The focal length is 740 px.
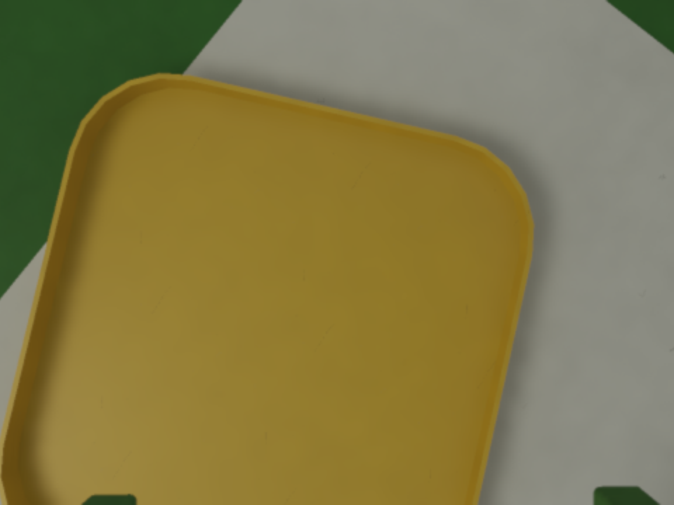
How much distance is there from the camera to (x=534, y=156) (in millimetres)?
403

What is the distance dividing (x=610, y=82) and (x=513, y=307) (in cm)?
13.8

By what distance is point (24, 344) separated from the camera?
0.385m

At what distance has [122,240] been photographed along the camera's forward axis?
0.404 metres

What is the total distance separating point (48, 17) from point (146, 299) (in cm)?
16.6

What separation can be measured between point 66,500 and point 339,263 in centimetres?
19.3

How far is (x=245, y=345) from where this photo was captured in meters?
0.401

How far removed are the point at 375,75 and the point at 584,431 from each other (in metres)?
0.227

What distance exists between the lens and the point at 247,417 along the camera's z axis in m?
0.400

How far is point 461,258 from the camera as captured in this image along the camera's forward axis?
1.310 feet

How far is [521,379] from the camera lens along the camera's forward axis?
1.310 ft

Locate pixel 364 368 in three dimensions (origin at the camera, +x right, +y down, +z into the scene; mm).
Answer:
(15, 63, 399)

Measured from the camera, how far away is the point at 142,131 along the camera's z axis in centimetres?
40.6

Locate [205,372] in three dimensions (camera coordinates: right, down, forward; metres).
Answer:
(-0.071, 0.065, 0.401)
